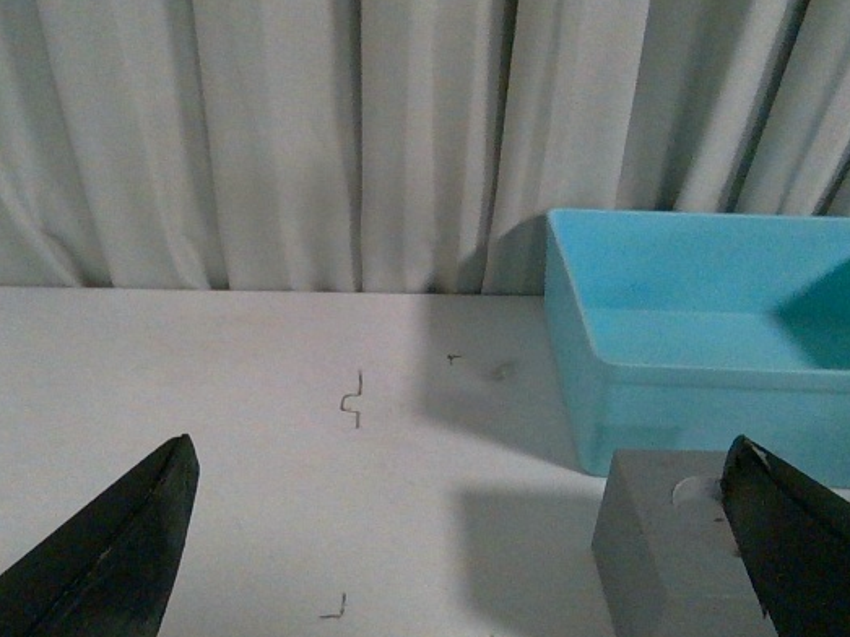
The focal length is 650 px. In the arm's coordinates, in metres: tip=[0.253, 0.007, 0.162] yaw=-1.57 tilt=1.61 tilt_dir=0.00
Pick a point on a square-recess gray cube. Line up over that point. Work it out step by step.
Square-recess gray cube: pixel (683, 634)
Spot straight below the gripper: below the image
Offset right in the image ≈ 0.130 m
Offset up in the image ≈ 0.108 m
Image right, in the arm's axes = (cos(yaw), sin(yaw)) = (cos(-1.57), sin(-1.57)) = (0.001, -1.000)
Image up, in the arm's axes = (-sin(yaw), cos(yaw)) = (1.000, 0.001)
Move = offset right × image right + offset up × image up = 0.130 × (0.001, -1.000) + 0.108 × (1.000, 0.001) = (0.108, -0.130) m
New position = tip + move = (0.253, 0.007) + (0.108, -0.130) = (0.361, -0.123) m
Length of the move = √(0.108² + (-0.130)²) = 0.169 m
Lined up to begin with (within 0.02 m)? 0.169 ≥ 0.02, so no
